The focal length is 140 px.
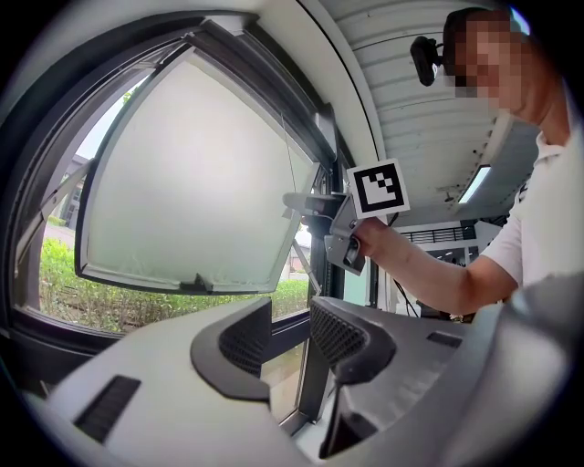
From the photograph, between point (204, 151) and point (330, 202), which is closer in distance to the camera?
point (330, 202)

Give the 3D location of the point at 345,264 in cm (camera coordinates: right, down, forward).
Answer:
(8.5, 4.9, 20.0)

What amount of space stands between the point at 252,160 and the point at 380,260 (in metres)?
0.536

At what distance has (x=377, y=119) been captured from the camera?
1.023 metres

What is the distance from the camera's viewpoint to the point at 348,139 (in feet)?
4.148

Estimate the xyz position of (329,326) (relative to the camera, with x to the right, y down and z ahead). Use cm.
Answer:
(2.6, 6.2, 7.7)

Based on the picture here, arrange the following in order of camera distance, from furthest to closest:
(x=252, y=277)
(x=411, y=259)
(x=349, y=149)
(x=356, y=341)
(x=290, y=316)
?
1. (x=349, y=149)
2. (x=252, y=277)
3. (x=290, y=316)
4. (x=411, y=259)
5. (x=356, y=341)

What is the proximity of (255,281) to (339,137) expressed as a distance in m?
1.530

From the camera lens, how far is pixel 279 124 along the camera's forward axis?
52.5 centimetres

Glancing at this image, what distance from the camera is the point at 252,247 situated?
0.595 metres

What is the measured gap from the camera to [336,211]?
19.3 centimetres

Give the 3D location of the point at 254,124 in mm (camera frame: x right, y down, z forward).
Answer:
(-142, -427, 456)

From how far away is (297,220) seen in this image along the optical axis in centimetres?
73.2

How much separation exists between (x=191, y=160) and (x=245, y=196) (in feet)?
0.754

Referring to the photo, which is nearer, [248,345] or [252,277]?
[248,345]

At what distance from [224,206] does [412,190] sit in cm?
329.7

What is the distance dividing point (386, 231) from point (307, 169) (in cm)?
66.4

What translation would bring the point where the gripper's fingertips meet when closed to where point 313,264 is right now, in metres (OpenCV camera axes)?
(0.104, 0.100, 0.531)

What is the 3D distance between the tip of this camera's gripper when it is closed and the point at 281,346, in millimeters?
313

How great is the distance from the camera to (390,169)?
0.133 metres

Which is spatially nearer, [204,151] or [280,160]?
[204,151]

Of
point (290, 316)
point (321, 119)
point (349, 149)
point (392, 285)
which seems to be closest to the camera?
point (290, 316)

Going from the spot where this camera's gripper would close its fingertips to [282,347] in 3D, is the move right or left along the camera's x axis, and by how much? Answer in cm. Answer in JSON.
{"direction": "left", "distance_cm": 2.8}

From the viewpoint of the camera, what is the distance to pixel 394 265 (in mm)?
179

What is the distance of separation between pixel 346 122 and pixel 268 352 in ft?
5.548

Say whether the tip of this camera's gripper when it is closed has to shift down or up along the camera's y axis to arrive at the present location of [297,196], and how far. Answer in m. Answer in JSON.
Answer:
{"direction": "up", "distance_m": 0.111}

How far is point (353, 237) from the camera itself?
0.636 feet
